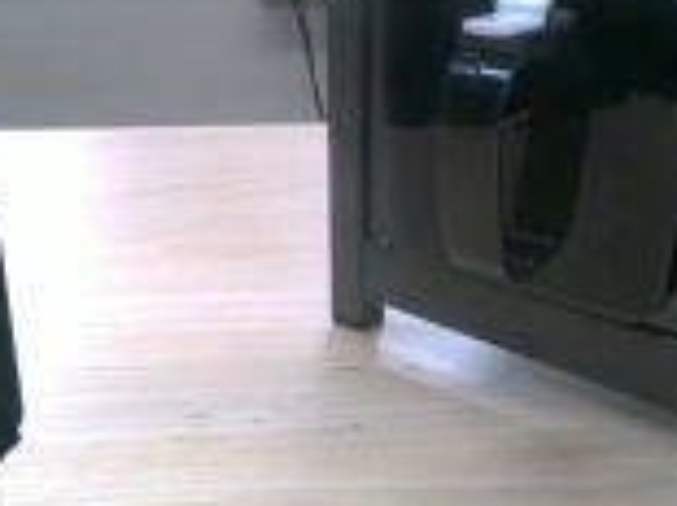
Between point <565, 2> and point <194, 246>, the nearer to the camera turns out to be point <565, 2>.
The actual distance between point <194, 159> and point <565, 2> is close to 284mm.
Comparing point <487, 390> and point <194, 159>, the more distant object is point <194, 159>.
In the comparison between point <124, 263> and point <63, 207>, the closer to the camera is point <124, 263>.
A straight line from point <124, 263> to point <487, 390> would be 146mm long.
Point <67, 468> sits 229mm from the camera.
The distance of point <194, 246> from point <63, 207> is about 73mm.
